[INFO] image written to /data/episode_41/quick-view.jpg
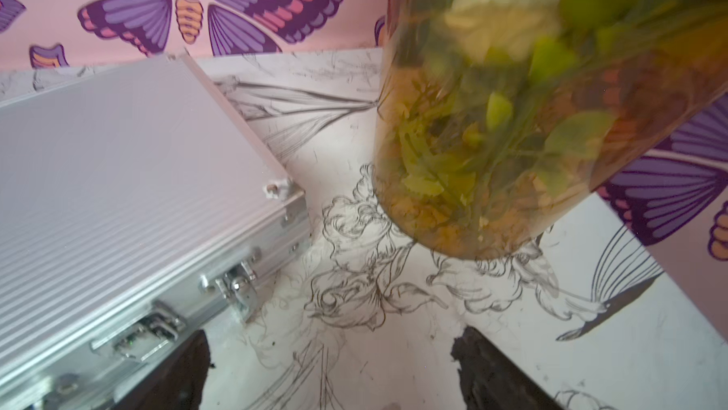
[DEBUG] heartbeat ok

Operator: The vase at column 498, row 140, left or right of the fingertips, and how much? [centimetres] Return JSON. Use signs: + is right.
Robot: {"right_cm": 7.6}
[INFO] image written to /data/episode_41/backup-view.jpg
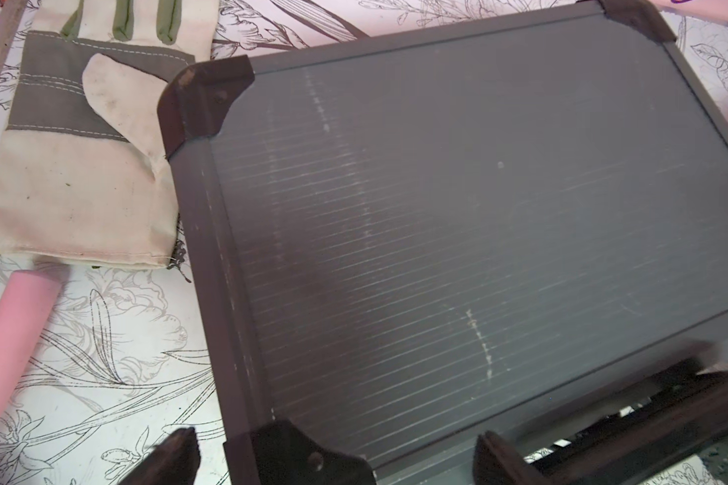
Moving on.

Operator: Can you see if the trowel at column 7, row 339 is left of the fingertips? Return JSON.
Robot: {"answer": true}
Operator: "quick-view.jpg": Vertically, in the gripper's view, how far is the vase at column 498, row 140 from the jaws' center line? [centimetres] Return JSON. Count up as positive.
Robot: {"up_cm": 5.0}
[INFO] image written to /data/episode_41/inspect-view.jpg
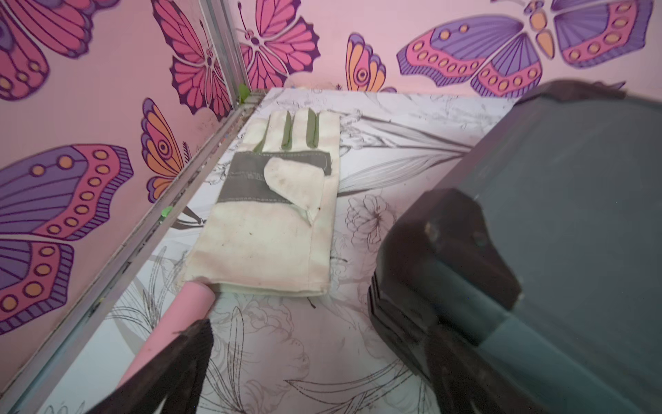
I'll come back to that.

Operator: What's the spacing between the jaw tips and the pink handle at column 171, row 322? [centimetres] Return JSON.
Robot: {"answer_cm": 12.5}
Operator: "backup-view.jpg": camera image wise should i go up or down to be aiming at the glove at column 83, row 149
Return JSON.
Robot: {"answer": "up"}
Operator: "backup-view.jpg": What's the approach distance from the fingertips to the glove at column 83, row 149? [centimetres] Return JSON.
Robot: {"answer_cm": 18.6}
